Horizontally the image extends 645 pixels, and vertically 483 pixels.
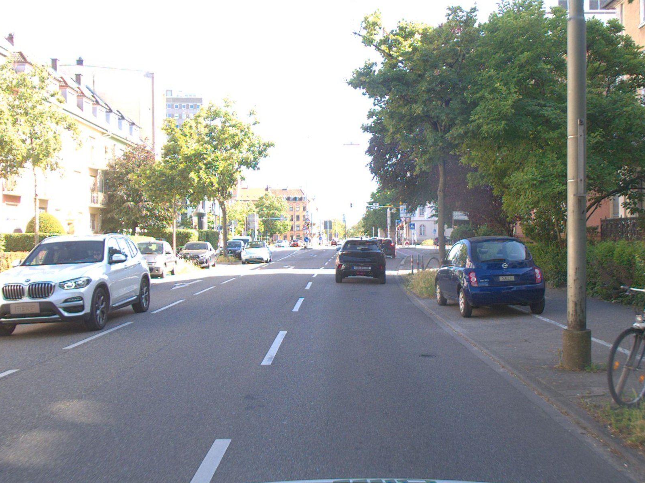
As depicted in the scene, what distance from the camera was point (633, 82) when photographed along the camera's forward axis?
18066mm

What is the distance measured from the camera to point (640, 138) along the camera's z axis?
16870 mm

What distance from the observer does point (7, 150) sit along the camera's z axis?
52.5ft

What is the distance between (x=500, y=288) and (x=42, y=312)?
8203 mm

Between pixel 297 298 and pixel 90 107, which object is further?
pixel 90 107

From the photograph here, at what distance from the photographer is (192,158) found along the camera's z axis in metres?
32.1

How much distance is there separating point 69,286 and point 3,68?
817 centimetres

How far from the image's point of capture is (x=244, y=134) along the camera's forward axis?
46205mm

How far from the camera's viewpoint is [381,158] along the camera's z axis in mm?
48689

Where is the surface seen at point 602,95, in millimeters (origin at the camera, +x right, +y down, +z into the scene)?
(8366, -4176, 19123)

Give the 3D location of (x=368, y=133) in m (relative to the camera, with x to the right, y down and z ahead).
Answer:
(1.50, -3.37, 21.11)

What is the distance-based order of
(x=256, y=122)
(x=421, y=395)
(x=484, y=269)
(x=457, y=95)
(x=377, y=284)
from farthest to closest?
(x=256, y=122) > (x=377, y=284) > (x=457, y=95) > (x=484, y=269) > (x=421, y=395)

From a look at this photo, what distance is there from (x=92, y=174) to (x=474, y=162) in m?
39.2

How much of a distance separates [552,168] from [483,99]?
2.57 m

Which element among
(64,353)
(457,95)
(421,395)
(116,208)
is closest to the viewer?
(421,395)

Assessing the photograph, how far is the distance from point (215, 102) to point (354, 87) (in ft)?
98.5

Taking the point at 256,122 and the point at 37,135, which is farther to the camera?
the point at 256,122

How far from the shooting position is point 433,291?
17.4 meters

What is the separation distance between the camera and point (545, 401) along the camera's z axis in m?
6.30

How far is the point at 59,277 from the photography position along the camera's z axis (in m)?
11.3

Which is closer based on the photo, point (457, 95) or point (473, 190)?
point (457, 95)

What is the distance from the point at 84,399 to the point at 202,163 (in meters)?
26.2

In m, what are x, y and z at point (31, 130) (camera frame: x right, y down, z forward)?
(-7.46, -2.72, 17.02)
